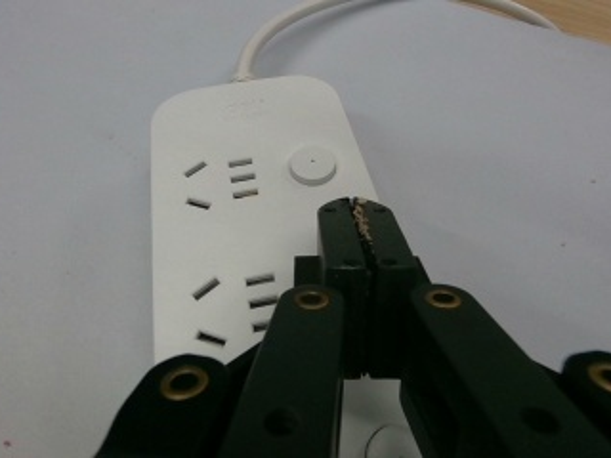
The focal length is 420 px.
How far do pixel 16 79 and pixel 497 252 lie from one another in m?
0.242

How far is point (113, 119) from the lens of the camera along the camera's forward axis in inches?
7.65

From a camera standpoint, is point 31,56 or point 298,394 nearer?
point 298,394

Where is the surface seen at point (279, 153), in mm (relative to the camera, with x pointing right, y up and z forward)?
(-8, 25, 136)

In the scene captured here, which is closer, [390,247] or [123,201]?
[390,247]

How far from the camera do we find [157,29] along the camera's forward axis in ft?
0.779

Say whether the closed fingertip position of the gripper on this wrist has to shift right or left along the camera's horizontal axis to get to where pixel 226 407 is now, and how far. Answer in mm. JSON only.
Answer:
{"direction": "left", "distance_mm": 22}

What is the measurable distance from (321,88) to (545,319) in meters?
0.112

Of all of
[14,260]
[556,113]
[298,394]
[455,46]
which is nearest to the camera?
[298,394]

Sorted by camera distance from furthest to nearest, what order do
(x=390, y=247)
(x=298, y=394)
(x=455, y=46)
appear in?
(x=455, y=46)
(x=390, y=247)
(x=298, y=394)

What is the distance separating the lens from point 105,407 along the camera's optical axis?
0.401ft

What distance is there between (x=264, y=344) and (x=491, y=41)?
22.9 cm

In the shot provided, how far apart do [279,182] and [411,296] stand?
6.7 cm

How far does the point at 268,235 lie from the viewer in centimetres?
11.8

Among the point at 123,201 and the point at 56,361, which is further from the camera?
the point at 123,201

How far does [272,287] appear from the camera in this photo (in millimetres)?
109

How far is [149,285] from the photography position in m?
0.145

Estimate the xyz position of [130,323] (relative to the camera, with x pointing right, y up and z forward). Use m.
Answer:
(-0.057, -0.031, 0.137)

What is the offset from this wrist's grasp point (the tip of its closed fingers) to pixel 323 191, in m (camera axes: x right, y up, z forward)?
(-0.006, 0.018, 0.015)

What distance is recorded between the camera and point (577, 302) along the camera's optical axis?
0.453 ft

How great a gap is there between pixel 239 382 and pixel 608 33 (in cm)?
31.4

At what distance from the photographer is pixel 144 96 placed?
0.204 metres

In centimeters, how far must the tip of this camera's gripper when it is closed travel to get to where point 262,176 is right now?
3.8

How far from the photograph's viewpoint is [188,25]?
0.240m

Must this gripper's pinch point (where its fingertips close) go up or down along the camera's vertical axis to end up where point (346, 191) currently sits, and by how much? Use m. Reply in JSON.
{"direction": "up", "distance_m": 0.018}

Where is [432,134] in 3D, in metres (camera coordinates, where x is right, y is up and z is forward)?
(0.057, 0.042, 0.184)

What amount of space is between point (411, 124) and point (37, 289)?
6.41 inches
